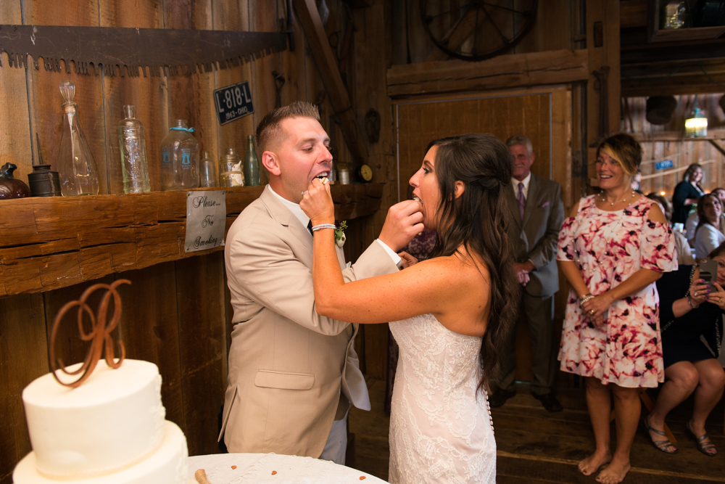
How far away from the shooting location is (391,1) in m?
4.01

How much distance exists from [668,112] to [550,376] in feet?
18.4

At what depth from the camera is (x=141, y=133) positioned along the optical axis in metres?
1.65

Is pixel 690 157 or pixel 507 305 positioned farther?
pixel 690 157

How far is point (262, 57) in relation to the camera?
8.32ft

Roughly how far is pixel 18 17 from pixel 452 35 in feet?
10.6

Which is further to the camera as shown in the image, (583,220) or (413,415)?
(583,220)

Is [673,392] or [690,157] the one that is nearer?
[673,392]

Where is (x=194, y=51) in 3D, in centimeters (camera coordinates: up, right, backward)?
(73, -65, -197)

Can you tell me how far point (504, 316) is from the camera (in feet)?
4.85

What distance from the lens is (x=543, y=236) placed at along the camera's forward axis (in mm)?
3557

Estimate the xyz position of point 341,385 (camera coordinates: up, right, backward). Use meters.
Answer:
(-0.47, -0.07, -1.66)

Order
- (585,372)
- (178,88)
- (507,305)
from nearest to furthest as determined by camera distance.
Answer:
(507,305) → (178,88) → (585,372)

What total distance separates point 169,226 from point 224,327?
81 centimetres

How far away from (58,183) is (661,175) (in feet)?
37.0

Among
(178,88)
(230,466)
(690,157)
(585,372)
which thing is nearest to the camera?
(230,466)

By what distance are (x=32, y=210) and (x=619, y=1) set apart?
398cm

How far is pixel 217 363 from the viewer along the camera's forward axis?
2.22 metres

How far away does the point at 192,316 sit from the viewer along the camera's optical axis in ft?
6.72

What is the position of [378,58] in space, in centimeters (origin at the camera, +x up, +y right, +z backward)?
(142, 13, -395)

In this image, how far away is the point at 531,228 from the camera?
3.54 m

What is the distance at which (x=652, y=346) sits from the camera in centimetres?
251

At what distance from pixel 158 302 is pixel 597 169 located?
7.42 feet
